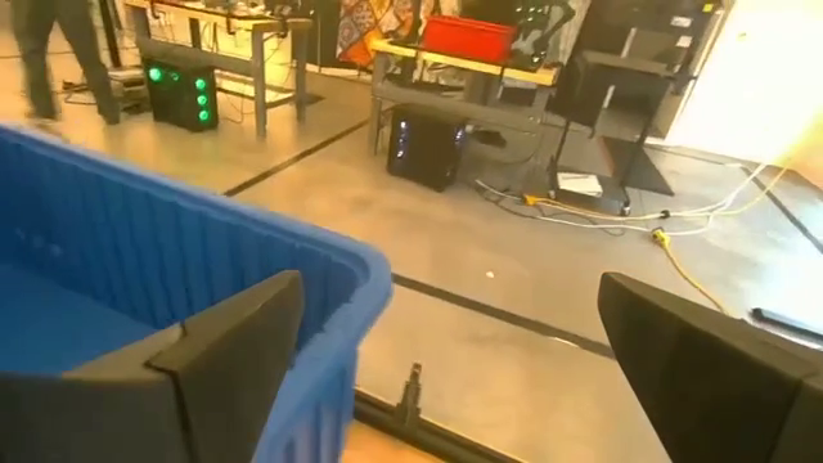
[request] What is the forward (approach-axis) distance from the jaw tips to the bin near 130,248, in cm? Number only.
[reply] 30.6
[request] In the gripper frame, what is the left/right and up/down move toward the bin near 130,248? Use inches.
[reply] left: 12.1, down: 4.6
